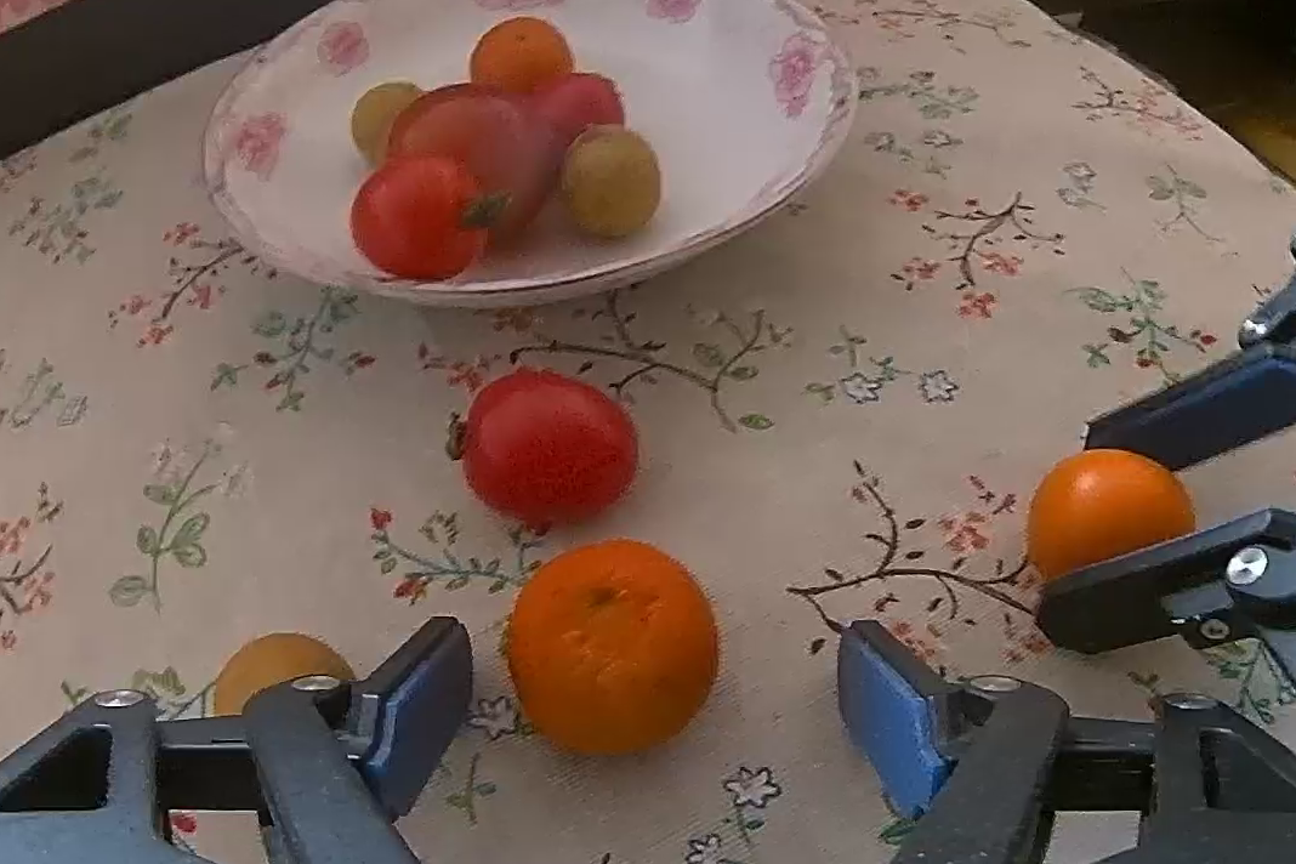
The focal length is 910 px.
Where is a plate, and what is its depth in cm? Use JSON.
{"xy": [749, 13], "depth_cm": 27.1}
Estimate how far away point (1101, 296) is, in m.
0.226
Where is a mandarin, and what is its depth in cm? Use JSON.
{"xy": [612, 647], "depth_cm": 14.0}
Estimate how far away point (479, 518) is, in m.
0.187
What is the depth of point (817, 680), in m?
0.165
